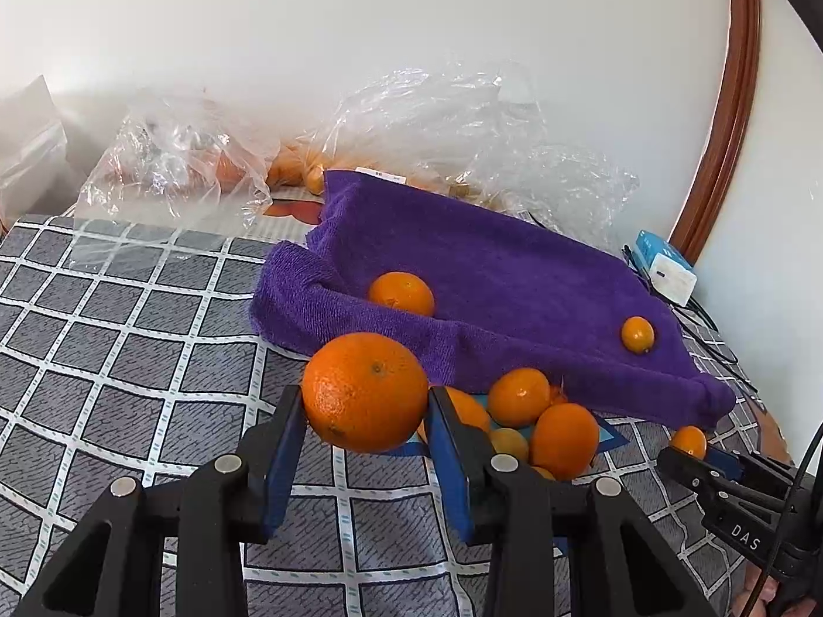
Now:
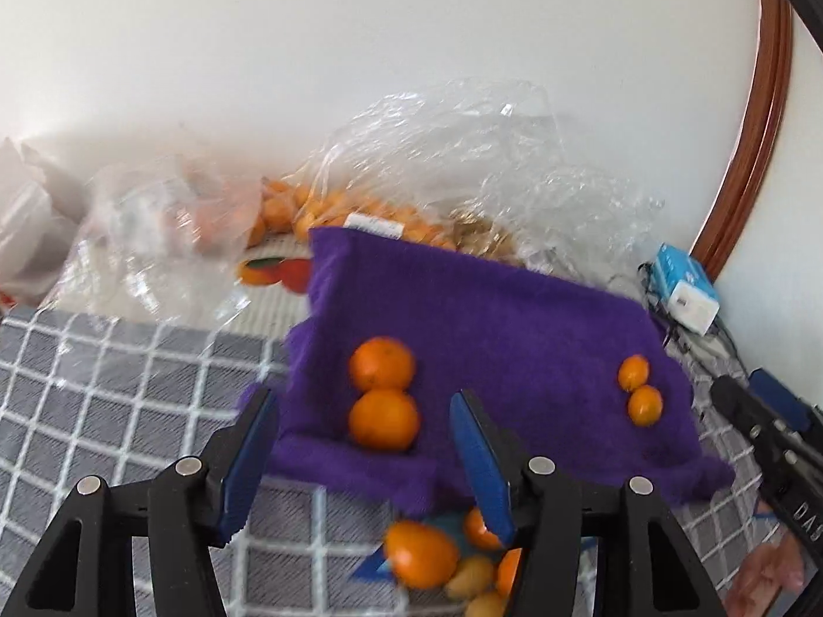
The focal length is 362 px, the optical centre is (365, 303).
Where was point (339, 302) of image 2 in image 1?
[353, 217]
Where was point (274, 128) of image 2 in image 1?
[290, 98]
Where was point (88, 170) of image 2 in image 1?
[105, 128]
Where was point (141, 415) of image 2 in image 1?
[152, 297]
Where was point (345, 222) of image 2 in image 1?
[354, 169]
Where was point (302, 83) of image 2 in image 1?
[319, 60]
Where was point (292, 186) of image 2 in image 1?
[304, 145]
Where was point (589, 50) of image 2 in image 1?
[568, 48]
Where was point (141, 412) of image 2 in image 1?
[152, 293]
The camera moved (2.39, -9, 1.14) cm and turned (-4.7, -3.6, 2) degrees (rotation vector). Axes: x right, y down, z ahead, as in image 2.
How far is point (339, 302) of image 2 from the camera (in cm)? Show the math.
Match in image 1: (353, 217)
Lens distortion: small
Without the rotation = (353, 217) rotated by (4.7, 3.6, -2) degrees = (372, 185)
Shift in y = 185 - 302 = -117 px
Pixels from centre = 185 - 303 = -118 px
Depth = (focal length * move down - pixels from centre * move ahead) / shift = (362 * (-9) - (-118) * 1.14) / (-117) = (-3258 - (-134.52)) / (-117) = -3123.48 / (-117) = 26.7 cm
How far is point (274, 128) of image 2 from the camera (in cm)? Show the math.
Match in image 1: (290, 98)
Lens distortion: too large to triangulate
Depth: about 37.1 cm
